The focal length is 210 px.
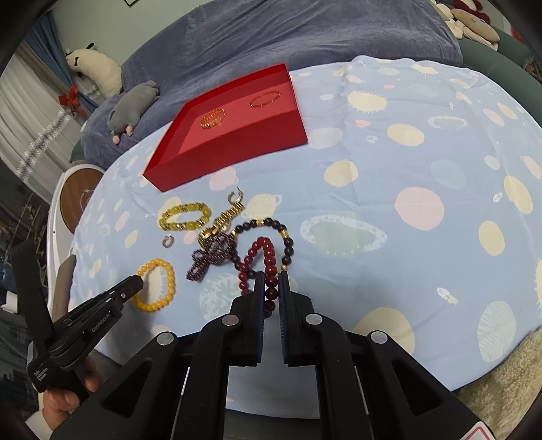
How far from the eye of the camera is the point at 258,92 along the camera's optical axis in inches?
14.82

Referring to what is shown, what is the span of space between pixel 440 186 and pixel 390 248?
3.44 inches

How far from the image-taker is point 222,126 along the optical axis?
346mm

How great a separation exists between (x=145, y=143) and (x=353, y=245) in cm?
63.1

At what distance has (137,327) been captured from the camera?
0.193 meters

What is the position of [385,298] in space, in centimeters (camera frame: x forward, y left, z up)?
(12.9, -8.1, -5.0)

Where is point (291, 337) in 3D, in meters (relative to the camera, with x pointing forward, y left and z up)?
(0.068, -0.007, -0.039)

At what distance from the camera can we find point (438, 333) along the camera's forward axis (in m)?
0.098

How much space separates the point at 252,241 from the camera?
0.196m

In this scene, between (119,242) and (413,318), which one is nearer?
(413,318)

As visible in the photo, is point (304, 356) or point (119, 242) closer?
point (304, 356)

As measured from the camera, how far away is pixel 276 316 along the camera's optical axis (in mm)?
152

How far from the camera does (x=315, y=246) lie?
0.559ft

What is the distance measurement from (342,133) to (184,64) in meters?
1.374

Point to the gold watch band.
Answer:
(222, 220)

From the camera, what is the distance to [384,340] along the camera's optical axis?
0.058 meters

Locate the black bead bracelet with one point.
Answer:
[271,225]

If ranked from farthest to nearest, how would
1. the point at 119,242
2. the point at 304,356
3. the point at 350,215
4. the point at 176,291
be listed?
the point at 119,242 → the point at 176,291 → the point at 350,215 → the point at 304,356

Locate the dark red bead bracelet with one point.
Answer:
[263, 259]

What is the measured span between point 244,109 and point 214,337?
0.390 m
